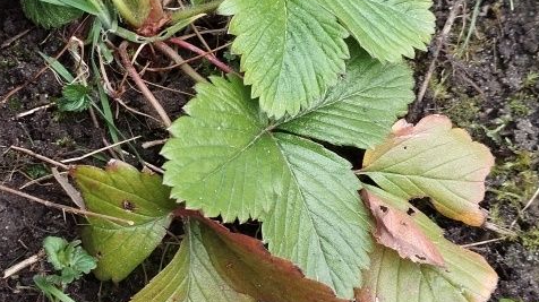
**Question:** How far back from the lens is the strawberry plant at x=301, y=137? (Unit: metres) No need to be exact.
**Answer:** The strawberry plant at x=301, y=137 sits about 0.37 metres away.

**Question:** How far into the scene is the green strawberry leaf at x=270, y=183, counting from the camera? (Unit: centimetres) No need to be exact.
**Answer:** The depth is 35 centimetres.

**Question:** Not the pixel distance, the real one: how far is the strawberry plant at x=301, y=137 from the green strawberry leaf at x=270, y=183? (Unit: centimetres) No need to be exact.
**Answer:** ~3 centimetres

